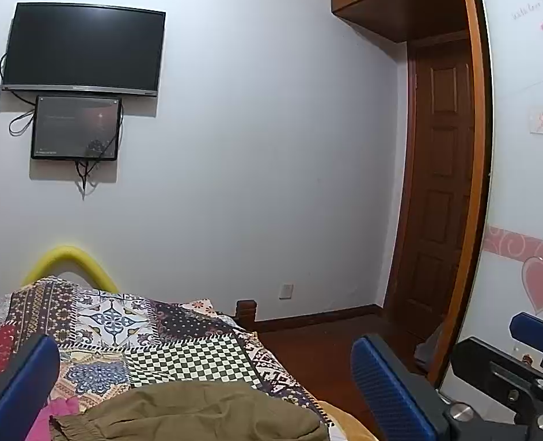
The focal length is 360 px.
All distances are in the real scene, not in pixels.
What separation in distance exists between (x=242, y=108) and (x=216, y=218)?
0.59 m

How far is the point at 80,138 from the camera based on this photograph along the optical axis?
4.347 ft

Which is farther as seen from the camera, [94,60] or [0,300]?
[94,60]

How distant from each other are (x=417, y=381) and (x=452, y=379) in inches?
61.60

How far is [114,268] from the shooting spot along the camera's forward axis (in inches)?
61.63

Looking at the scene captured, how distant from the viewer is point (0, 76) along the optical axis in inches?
44.70

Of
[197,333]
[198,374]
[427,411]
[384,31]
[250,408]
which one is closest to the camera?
[427,411]

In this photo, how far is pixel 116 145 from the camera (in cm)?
141.0

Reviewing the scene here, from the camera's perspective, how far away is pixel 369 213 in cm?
236.1

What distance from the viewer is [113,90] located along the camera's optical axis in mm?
1363

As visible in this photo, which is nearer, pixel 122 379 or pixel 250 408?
pixel 250 408

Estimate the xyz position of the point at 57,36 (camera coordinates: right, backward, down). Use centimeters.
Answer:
(-88.7, -118.4, -83.0)

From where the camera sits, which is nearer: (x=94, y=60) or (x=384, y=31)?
(x=94, y=60)

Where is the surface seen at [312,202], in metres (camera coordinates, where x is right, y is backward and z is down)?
(0.247, -2.092, -0.104)

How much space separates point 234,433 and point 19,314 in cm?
60.1

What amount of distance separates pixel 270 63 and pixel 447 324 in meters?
1.55

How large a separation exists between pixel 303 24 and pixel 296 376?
76.36 inches

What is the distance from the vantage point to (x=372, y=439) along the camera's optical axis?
0.54 meters

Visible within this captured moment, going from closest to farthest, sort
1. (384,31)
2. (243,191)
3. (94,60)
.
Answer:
(94,60), (243,191), (384,31)

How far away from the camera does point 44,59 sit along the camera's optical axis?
117.6 cm

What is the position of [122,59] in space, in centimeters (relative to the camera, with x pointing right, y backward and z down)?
(-63.1, -135.8, -73.3)

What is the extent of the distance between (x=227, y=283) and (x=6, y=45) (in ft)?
5.49

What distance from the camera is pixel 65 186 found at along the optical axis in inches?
54.61
